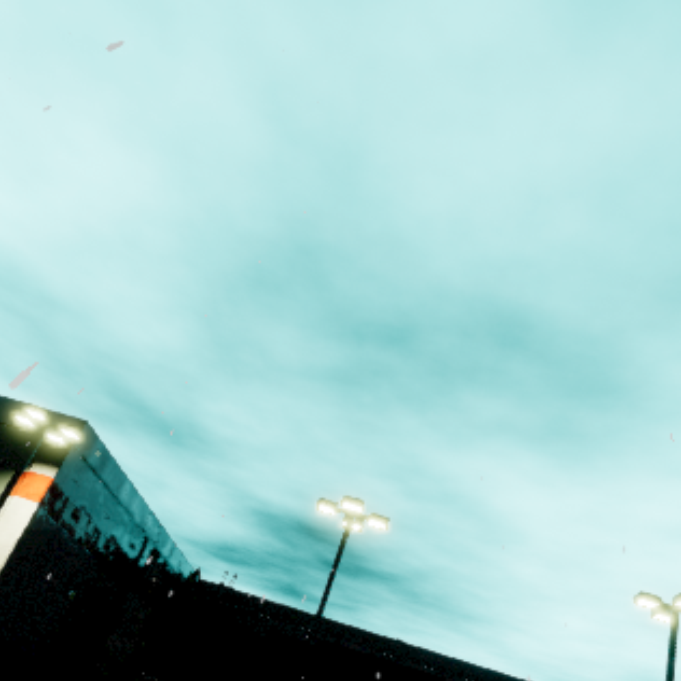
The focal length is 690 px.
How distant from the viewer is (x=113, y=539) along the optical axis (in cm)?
3154

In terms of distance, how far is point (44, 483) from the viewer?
82.5 ft

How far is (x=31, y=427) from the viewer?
2644cm

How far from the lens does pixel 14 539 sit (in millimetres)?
23961

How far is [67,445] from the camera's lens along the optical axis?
26029mm
